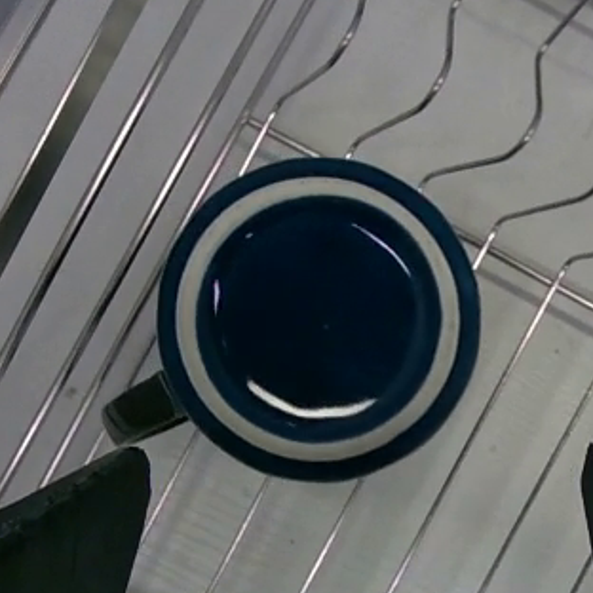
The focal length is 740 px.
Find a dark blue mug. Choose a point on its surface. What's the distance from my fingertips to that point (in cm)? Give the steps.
Where the fingertips would meet: pixel (358, 499), depth ~ 14.8 cm
Dark blue mug: pixel (318, 314), depth ~ 18.5 cm
Forward = object depth - fingertip depth = 18.5 - 14.8 = 3.7 cm
Right of the fingertips ~ -1.2 cm
Down from the fingertips ~ -4.0 cm
Distance = sqrt(forward**2 + right**2 + down**2) = sqrt(3.7**2 + (-1.2)**2 + (-4.0)**2) = 5.6 cm
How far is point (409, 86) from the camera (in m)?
0.299
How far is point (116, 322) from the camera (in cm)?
29.3
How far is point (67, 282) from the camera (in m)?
0.293
